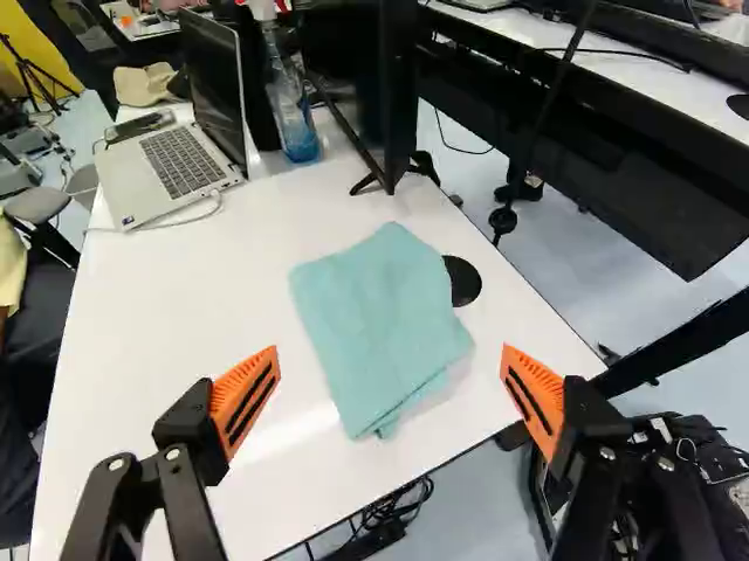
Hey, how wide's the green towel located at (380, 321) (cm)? 16.8 centimetres
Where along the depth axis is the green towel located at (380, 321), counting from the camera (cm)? 33.6 centimetres
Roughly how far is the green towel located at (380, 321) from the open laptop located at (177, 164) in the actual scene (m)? 0.552 metres
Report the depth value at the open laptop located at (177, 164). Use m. 0.553 metres
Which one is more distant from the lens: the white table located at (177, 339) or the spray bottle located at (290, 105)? the spray bottle
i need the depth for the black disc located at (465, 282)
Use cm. 38.7 centimetres
